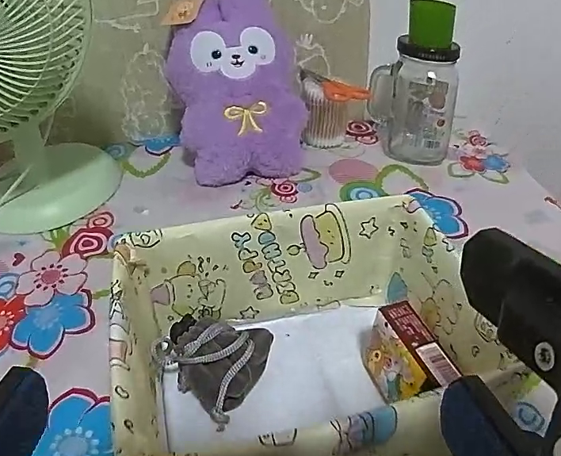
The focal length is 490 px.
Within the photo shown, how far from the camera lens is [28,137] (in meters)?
0.46

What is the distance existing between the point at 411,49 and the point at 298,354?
13.77 inches

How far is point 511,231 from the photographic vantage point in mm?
452

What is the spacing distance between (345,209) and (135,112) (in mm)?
388

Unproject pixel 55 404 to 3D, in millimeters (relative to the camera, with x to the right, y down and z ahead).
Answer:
(-152, 121, 291)

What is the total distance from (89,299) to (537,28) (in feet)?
2.34

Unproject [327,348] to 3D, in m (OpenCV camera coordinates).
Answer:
(0.033, 0.082, 0.327)

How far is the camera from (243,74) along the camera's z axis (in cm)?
48.8

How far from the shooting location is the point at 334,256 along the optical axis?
324mm

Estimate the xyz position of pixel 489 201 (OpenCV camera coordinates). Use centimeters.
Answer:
(22.8, -2.9, 49.7)

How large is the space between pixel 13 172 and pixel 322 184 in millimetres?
351

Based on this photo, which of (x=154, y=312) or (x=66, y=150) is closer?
(x=154, y=312)

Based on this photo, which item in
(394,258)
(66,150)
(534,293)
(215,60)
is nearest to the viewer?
(534,293)

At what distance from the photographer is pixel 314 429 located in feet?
0.59

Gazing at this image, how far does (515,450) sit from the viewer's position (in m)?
0.08

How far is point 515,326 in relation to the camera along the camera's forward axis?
82mm

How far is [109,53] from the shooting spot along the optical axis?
0.54 meters

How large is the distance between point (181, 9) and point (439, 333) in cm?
43.3

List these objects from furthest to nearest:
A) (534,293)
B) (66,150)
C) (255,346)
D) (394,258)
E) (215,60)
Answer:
(66,150)
(215,60)
(394,258)
(255,346)
(534,293)

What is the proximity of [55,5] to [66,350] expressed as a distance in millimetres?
268

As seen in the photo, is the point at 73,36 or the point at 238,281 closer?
the point at 238,281

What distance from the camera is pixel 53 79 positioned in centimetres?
37.0

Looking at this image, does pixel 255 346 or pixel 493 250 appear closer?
pixel 493 250
